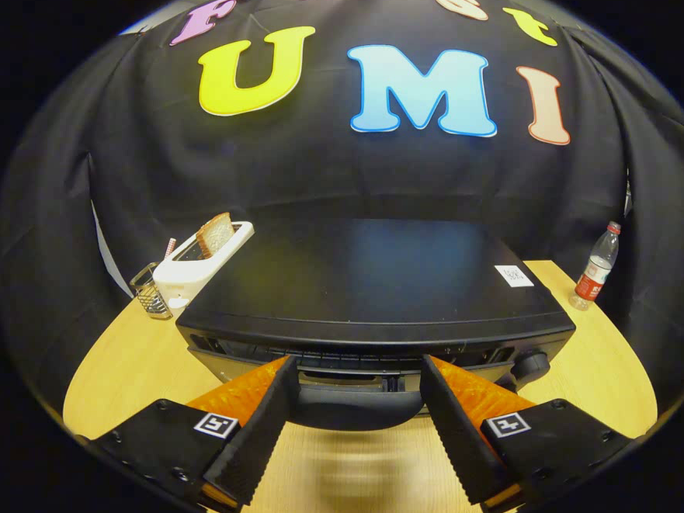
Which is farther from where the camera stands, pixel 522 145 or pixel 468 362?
pixel 522 145

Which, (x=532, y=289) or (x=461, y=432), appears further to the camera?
(x=532, y=289)

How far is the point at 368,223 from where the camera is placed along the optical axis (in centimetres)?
31.9

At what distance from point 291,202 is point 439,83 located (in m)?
0.495

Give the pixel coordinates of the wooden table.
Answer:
(125, 364)

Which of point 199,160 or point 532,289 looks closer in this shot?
point 532,289

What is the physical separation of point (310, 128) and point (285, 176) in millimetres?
140

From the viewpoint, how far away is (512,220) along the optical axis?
1.845ft

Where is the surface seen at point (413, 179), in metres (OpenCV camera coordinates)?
(0.161, -0.204, 0.534)

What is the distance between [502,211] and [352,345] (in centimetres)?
62.2

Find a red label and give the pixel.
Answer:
(597, 268)

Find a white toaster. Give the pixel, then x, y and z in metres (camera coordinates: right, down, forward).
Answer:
(196, 267), at (-0.187, 0.015, 0.281)

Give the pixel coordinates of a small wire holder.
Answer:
[150,291]

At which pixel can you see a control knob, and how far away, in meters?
[531, 362], 0.129 meters

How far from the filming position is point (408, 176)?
20.94 inches

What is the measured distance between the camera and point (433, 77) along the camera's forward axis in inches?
16.03

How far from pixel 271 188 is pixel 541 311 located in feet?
1.859

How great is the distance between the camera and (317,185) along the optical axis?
1.793 ft

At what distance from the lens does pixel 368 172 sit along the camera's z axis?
531 millimetres

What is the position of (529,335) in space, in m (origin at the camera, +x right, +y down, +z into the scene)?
(0.123, 0.061, 0.123)

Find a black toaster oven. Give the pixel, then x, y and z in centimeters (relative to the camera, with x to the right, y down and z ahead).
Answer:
(366, 279), at (1.9, 2.1, 20.0)

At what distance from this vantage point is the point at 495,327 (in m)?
0.135

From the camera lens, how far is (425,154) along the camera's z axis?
0.504m
